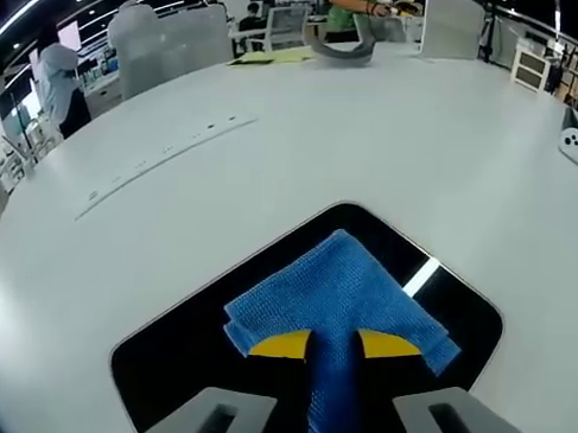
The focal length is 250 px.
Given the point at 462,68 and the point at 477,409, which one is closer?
the point at 477,409

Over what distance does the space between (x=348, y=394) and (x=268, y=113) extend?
35.7 centimetres

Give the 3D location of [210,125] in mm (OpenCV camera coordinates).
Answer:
(-122, -137, 351)

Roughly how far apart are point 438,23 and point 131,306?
1.18 meters

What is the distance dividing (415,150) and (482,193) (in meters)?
0.09

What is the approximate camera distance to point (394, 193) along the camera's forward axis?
0.21m

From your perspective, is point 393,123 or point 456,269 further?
point 393,123

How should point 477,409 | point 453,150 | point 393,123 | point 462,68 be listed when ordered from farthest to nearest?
point 462,68 > point 393,123 > point 453,150 > point 477,409

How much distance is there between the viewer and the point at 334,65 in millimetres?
562

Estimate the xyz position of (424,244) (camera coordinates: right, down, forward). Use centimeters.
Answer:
(10.0, 2.1, 16.6)

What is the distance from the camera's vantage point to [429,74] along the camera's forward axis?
0.52 m

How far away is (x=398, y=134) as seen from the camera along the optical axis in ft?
0.92

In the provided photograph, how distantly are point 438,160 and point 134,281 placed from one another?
0.32 metres

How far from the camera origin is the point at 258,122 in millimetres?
333

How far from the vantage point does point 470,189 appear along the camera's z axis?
20.2cm

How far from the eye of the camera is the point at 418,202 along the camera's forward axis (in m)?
0.20

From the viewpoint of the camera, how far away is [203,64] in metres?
0.79

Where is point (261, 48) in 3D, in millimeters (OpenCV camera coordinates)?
(-343, -1714, 2151)

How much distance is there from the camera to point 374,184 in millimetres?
219

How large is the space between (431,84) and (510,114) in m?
0.20

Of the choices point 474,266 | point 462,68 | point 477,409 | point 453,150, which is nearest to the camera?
point 477,409

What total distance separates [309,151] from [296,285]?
17.6cm

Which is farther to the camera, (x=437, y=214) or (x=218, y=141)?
(x=218, y=141)
